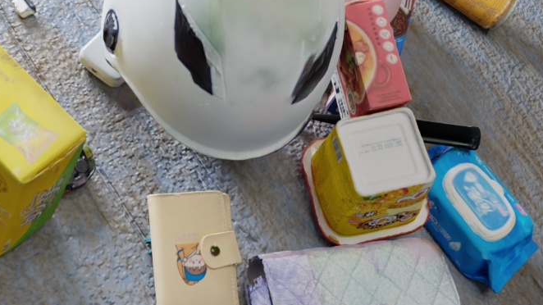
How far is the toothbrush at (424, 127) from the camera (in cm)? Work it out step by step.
Edge pixels: (310, 117), (480, 140)
True span across the view ~ 18.5 cm
Span in the image = sqrt((480 - 310)**2 + (140 - 117)**2) = 172 px
Focal length ~ 750 px
Distance from the camera = focal length * true span / span in the image = 750 * 18.5 / 172 = 80.7 cm
